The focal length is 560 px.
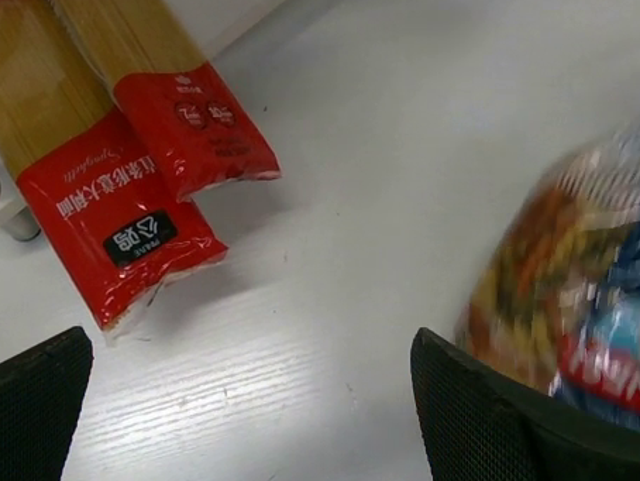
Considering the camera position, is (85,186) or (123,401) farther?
(123,401)

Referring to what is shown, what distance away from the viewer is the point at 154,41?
329 millimetres

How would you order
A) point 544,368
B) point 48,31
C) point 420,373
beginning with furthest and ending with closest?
point 48,31 > point 544,368 > point 420,373

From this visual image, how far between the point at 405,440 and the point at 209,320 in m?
0.15

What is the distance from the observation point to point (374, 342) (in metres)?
0.38

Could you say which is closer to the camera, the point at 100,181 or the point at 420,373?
the point at 420,373

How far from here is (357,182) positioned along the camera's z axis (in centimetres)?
42.1

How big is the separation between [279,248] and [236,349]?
0.08 meters

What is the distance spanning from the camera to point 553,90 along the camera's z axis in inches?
17.84

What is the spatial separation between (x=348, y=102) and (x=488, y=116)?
0.11m

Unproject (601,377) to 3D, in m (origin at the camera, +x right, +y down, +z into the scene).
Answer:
(0.127, 0.062, 0.257)

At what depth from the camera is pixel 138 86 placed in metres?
0.30

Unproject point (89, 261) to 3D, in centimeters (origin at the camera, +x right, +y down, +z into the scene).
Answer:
(-12.7, 1.1, 29.5)

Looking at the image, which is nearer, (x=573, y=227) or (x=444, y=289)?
(x=573, y=227)

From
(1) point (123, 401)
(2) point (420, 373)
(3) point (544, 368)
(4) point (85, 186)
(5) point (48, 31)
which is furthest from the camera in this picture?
(1) point (123, 401)

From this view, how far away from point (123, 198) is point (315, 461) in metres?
0.21

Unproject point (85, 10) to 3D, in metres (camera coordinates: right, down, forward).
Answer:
(-0.138, -0.135, 0.320)

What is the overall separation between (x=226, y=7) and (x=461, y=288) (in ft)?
0.83

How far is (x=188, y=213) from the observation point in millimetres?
315

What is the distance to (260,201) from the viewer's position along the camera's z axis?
0.41 meters

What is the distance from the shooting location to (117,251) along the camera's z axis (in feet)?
0.97

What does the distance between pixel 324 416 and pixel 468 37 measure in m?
0.32

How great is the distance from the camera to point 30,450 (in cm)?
10.4
